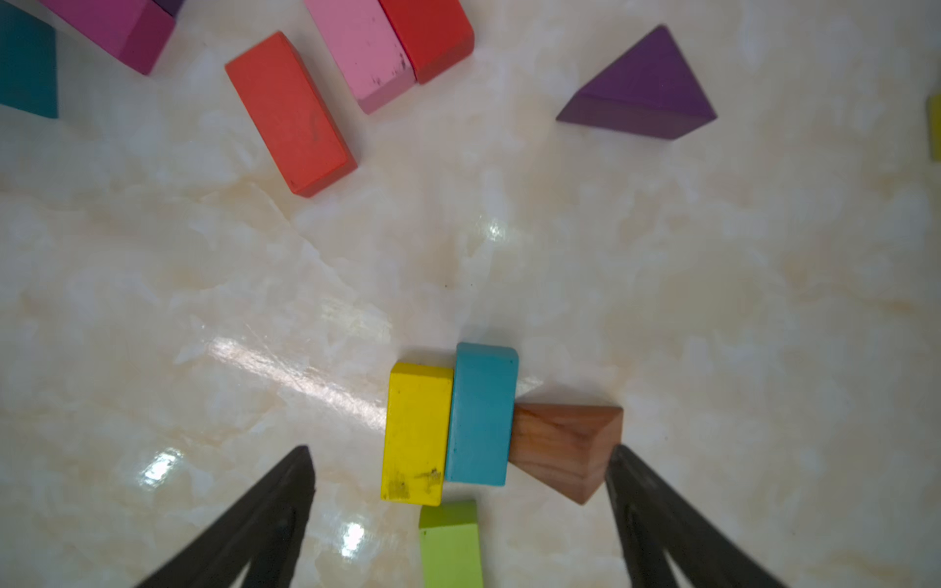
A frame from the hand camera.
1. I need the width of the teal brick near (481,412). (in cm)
Probably around 3.0 cm.
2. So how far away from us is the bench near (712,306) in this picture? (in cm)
Roughly 17.1 cm.
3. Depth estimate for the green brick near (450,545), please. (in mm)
Estimated at 165 mm.
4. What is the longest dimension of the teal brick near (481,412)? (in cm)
Roughly 6.5 cm at its longest.
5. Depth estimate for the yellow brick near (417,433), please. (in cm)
About 16.1 cm from the camera.
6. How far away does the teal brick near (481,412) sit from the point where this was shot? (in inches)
Around 6.3 in.
